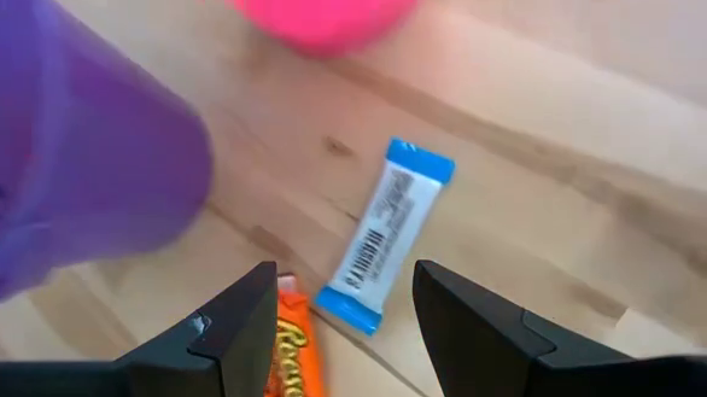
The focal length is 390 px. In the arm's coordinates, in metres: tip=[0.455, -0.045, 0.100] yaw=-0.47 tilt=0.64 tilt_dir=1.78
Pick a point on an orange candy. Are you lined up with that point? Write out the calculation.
Orange candy: at (291, 374)
Going straight down, the gripper lands at: (421, 274)
Gap right in the image ~ -0.061 m
Gap up in the image ~ -0.050 m
Image right, in the arm's axes = (cos(yaw), sin(yaw)) = (cos(-0.47), sin(-0.47)) = (0.892, -0.453)
Image up, in the arm's axes = (-sin(yaw), cos(yaw)) = (0.453, 0.892)
Move = gap right * image right + gap up * image up = -0.061 * (0.892, -0.453) + (-0.050) * (0.453, 0.892) = (-0.077, -0.017) m
Target = tip + move = (0.455, -0.045) + (-0.077, -0.017) = (0.378, -0.062) m
Length of the move = sqrt((-0.077)**2 + (-0.017)**2) = 0.079 m
Lined up (within 0.02 m)? 0.079 >= 0.02, so no
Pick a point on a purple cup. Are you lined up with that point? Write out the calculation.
Purple cup: at (44, 157)
Going straight down, the gripper lands at: (421, 274)
Gap right in the image ~ -0.104 m
Gap up in the image ~ 0.041 m
Image right, in the arm's axes = (cos(yaw), sin(yaw)) = (cos(-0.47), sin(-0.47)) = (0.892, -0.453)
Image up, in the arm's axes = (-sin(yaw), cos(yaw)) = (0.453, 0.892)
Move = gap right * image right + gap up * image up = -0.104 * (0.892, -0.453) + 0.041 * (0.453, 0.892) = (-0.074, 0.084) m
Target = tip + move = (0.455, -0.045) + (-0.074, 0.084) = (0.381, 0.039) m
Length of the move = sqrt((-0.074)**2 + 0.084**2) = 0.112 m
Lined up (within 0.02 m)? 0.112 >= 0.02, so no
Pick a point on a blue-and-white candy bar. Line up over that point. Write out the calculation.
Blue-and-white candy bar: at (387, 235)
Going straight down, the gripper lands at: (421, 274)
Gap right in the image ~ -0.014 m
Gap up in the image ~ 0.020 m
Image right, in the arm's axes = (cos(yaw), sin(yaw)) = (cos(-0.47), sin(-0.47)) = (0.892, -0.453)
Image up, in the arm's axes = (-sin(yaw), cos(yaw)) = (0.453, 0.892)
Move = gap right * image right + gap up * image up = -0.014 * (0.892, -0.453) + 0.020 * (0.453, 0.892) = (-0.003, 0.024) m
Target = tip + move = (0.455, -0.045) + (-0.003, 0.024) = (0.452, -0.021) m
Length of the move = sqrt((-0.003)**2 + 0.024**2) = 0.024 m
Lined up before the move (within 0.02 m)? 0.024 >= 0.02, so no
